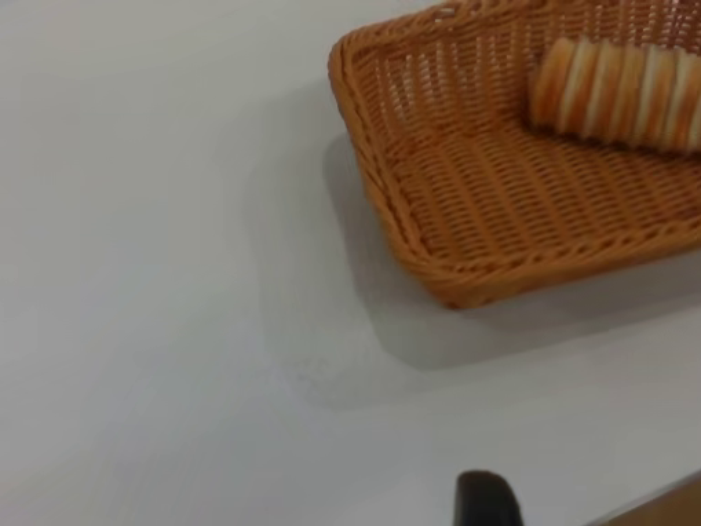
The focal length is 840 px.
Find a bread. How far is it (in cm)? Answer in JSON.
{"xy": [646, 92], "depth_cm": 53.9}
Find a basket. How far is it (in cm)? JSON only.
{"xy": [481, 260], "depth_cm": 44.1}
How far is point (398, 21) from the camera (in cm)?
53.7
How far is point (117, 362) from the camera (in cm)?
52.6
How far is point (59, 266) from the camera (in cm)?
56.1
